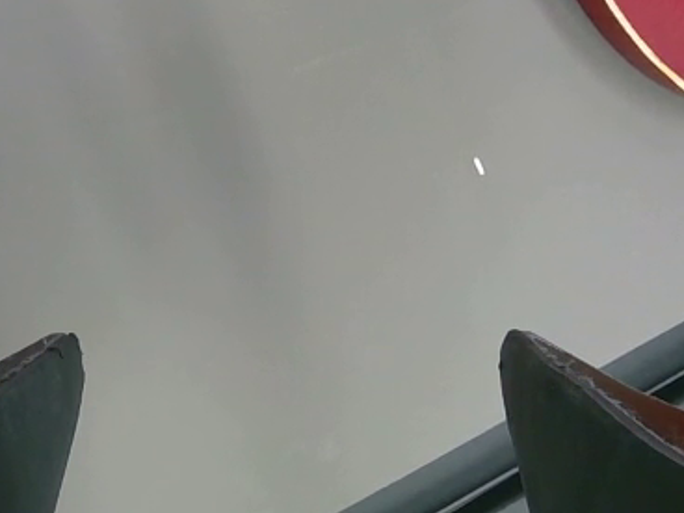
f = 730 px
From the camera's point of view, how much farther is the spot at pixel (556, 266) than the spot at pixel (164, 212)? Approximately 78 millimetres
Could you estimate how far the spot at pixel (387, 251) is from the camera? Approximately 309 millimetres
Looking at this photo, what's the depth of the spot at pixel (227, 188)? Approximately 276 millimetres
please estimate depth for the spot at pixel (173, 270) Approximately 273 millimetres
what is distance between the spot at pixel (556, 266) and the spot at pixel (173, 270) Approximately 179 millimetres
